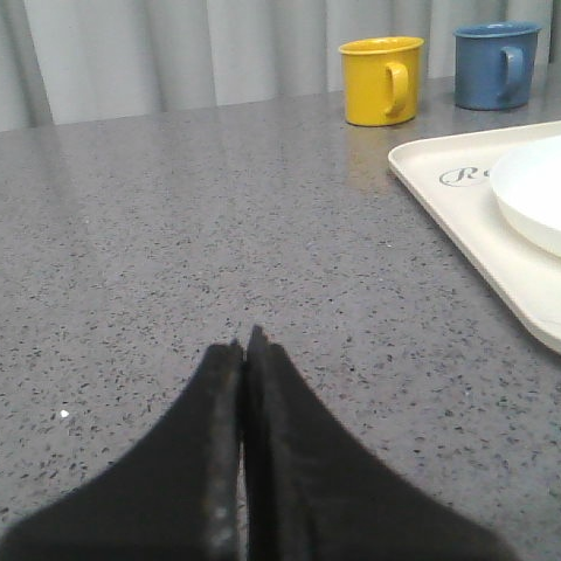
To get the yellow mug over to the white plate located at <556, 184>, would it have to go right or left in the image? Right.
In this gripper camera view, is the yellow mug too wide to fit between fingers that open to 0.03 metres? Yes.
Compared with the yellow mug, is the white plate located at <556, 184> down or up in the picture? Down.
